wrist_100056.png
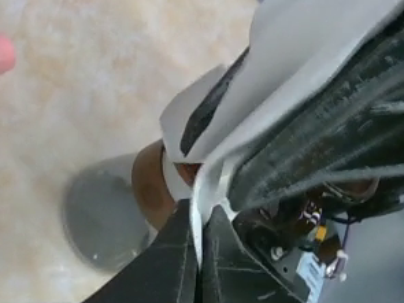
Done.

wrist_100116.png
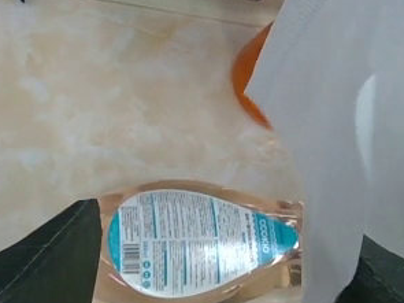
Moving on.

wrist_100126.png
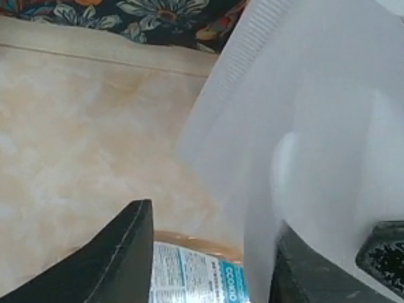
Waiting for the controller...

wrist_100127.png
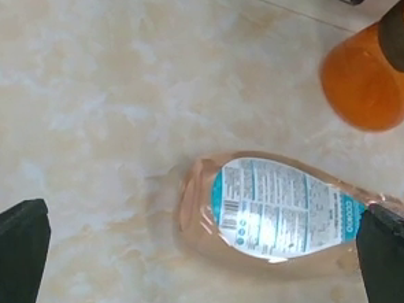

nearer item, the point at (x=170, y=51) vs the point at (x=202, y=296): the point at (x=202, y=296)
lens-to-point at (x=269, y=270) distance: 35.7 centimeters
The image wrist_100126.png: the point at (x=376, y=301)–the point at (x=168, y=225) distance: 34.2 centimeters
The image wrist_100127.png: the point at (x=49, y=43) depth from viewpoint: 40.5 centimeters
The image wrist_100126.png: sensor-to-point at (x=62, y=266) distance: 9.7 centimeters
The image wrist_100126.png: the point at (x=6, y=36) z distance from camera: 44.5 centimeters
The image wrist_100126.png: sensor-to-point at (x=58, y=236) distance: 38.6 centimeters
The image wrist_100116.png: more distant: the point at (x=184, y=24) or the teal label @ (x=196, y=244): the point at (x=184, y=24)
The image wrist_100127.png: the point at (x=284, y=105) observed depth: 45.6 centimeters
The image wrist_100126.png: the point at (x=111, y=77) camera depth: 46.9 centimeters
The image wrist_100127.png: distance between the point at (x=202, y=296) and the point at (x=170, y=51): 19.6 centimeters
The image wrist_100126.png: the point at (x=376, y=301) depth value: 8.2 centimeters
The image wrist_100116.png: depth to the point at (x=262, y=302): 38.7 centimeters
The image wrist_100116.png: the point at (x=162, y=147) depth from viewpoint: 41.4 centimeters
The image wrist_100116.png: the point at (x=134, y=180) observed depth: 39.6 centimeters
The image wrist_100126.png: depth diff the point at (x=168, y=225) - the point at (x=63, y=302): 33.8 centimeters
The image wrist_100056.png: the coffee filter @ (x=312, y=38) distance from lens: 12.0 centimeters
